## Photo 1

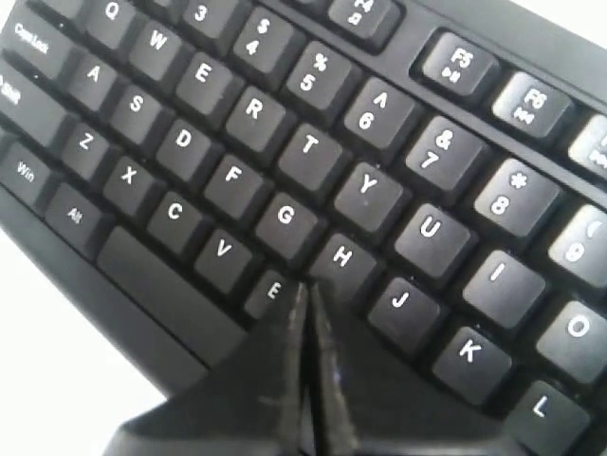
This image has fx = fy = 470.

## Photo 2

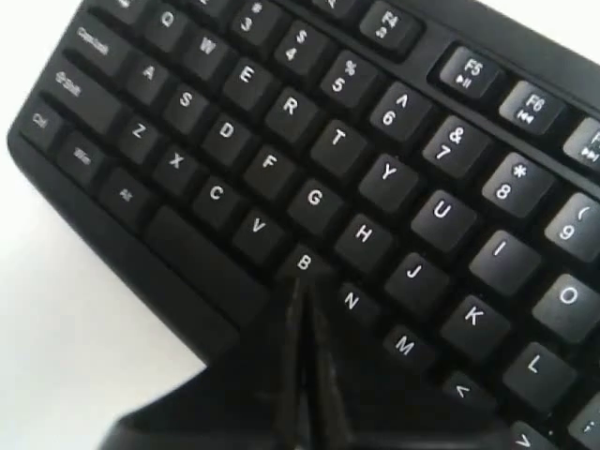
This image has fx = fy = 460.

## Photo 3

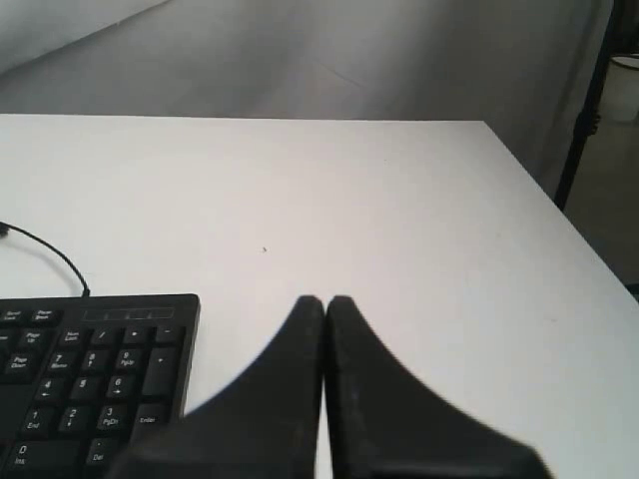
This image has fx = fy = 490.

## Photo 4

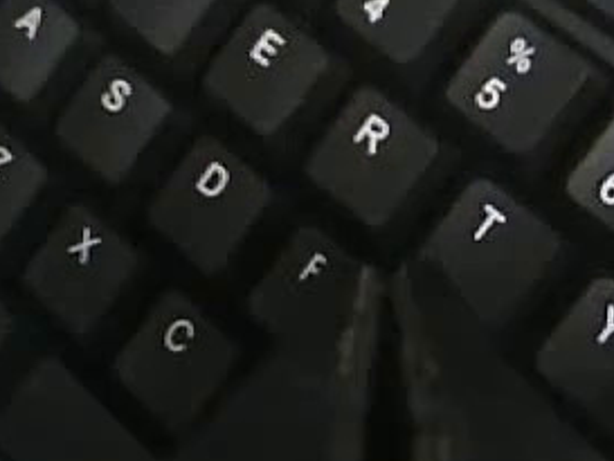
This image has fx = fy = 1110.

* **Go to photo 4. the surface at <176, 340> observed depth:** 15.6 cm
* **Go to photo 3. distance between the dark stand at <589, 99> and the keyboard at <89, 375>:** 84.5 cm
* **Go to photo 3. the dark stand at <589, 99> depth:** 82.6 cm
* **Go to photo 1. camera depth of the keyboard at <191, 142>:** 13.7 cm
